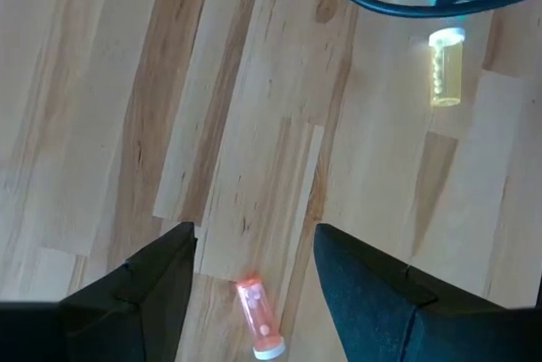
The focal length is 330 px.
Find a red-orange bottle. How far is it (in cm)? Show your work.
Position in the image: (258, 321)
Endpoints: (246, 320), (273, 313)
Apparent size = √((273 − 246)² + (320 − 313)²) = 28 px
Physical size ≈ 2.4 cm
Distance = focal length × physical size ÷ apparent size = 330 × 2.4 ÷ 28 = 28.3 cm
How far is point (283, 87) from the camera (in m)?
0.30
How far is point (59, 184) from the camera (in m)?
0.29
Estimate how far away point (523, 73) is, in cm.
30.6
